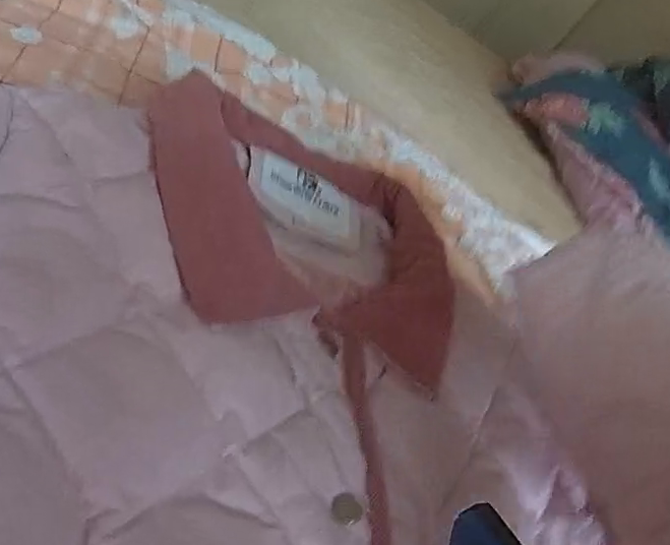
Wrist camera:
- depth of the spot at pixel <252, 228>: 33.0 centimeters
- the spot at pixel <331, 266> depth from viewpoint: 38.7 centimeters
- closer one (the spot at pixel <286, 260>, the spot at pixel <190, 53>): The spot at pixel <286, 260>
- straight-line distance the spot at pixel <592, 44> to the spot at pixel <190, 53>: 259.6 centimeters
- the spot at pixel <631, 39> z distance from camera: 236.3 centimeters
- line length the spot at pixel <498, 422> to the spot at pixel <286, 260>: 17.1 centimeters
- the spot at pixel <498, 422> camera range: 38.8 centimeters
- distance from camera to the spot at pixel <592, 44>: 254.8 centimeters
